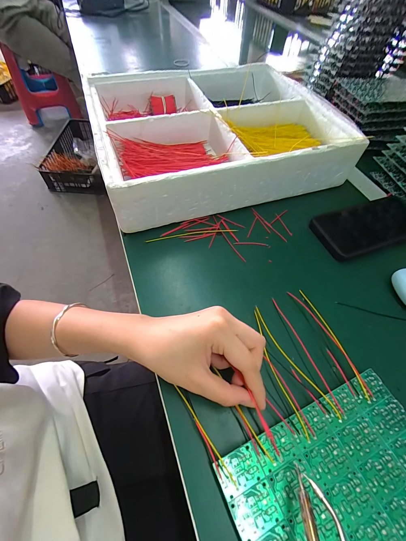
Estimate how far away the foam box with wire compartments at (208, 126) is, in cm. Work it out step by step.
Opposite edges: (106, 192), (363, 134)
True span ≈ 45.4 cm
Span in the image = √((363 - 106)² + (192 - 134)²) = 263 px
Focal length ≈ 240 px
Depth = focal length × true span / span in the image = 240 × 45.4 / 263 = 41.4 cm
